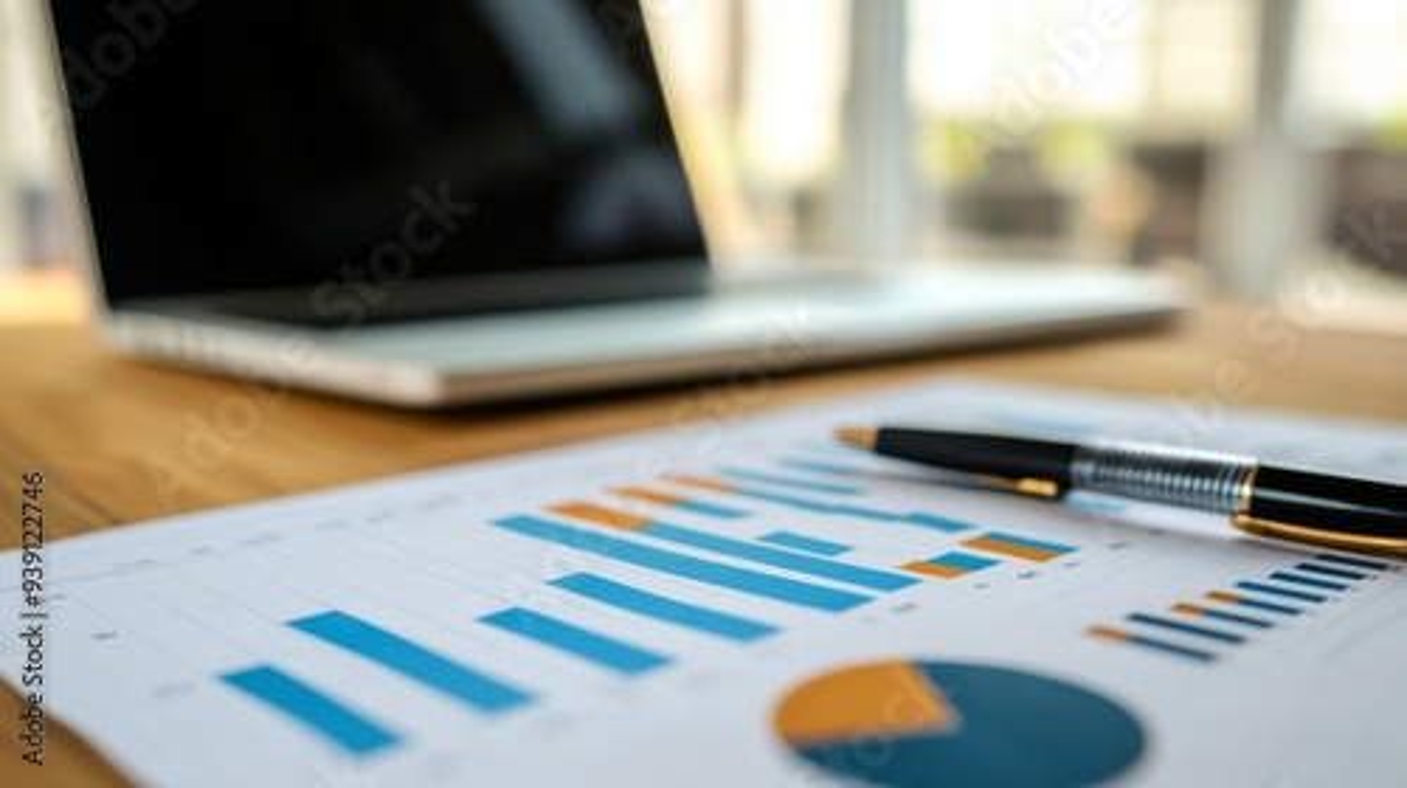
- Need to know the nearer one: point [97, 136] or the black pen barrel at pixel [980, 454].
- The black pen barrel at pixel [980, 454].
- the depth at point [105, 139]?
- 579 millimeters.
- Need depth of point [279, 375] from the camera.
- 542 millimeters.
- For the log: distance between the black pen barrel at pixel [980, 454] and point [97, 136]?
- 286 millimeters.
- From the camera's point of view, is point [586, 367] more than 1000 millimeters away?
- Nope.
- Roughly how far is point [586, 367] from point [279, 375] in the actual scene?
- 83 millimeters.
